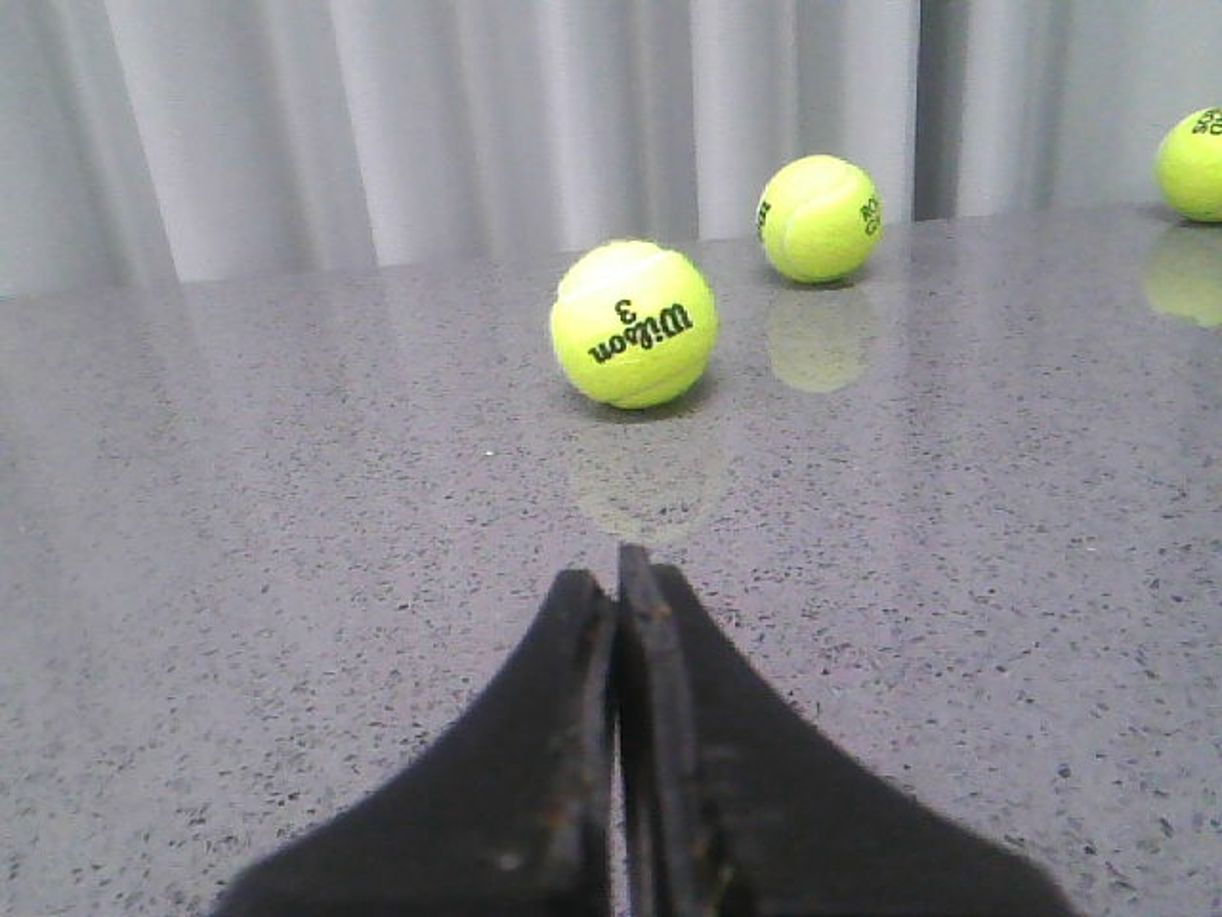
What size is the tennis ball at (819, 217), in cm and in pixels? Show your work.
Actual size ≈ 6.7 cm
Edges: (819, 155), (819, 281)
Size in pixels = 281 − 155 = 126 px
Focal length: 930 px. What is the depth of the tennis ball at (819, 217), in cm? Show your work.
Distance from the camera = focal length × actual size ÷ size in pixels = 930 × 6.7 ÷ 126 = 49.5 cm
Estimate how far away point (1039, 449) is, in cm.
32.5
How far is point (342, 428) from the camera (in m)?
0.410
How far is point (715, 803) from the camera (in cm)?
6.6
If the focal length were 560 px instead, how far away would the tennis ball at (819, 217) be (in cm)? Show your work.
Distance from the camera = focal length × actual size ÷ size in pixels = 560 × 6.7 ÷ 126 = 29.8 cm
